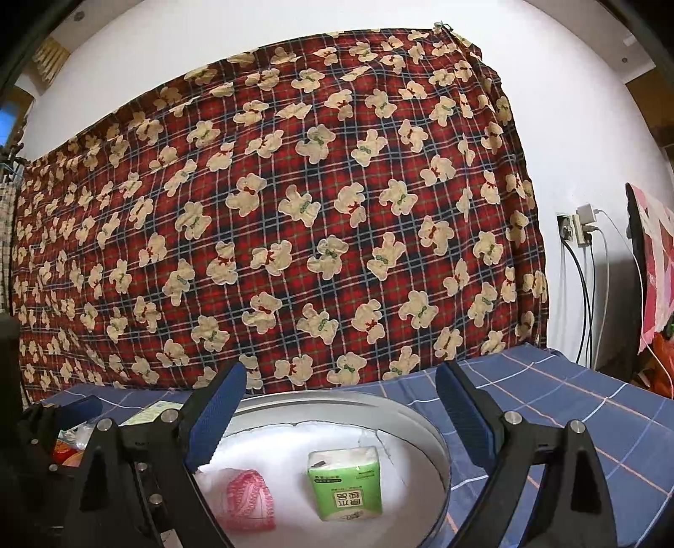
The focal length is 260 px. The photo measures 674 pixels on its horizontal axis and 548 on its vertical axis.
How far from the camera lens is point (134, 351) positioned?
0.410 meters

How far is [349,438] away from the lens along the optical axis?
0.275 m

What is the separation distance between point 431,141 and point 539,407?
0.516m

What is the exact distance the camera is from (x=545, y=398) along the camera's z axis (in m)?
0.259

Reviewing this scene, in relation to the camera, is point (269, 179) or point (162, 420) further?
point (269, 179)

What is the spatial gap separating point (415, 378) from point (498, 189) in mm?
448

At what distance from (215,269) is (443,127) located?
540mm

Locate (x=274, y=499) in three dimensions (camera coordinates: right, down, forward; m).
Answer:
(-0.061, 0.194, 0.176)

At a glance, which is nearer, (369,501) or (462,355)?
(369,501)

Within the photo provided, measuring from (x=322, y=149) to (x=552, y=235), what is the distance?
59.7 centimetres

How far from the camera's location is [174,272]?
405 millimetres

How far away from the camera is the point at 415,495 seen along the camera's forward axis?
16.7 cm

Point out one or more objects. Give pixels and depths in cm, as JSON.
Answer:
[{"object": "red plaid blanket", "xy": [295, 210], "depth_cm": 43.3}, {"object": "towel", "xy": [249, 502], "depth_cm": 14.1}, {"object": "green tissue pack", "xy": [346, 481], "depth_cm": 14.3}, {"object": "basin", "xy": [337, 401], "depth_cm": 30.0}]

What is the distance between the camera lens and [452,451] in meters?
0.233

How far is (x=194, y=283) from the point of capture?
41.4 centimetres

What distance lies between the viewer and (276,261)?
17.04 inches

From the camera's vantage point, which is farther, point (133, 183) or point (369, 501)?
point (133, 183)

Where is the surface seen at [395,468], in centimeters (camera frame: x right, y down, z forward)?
(5.5, 17.9, 21.2)
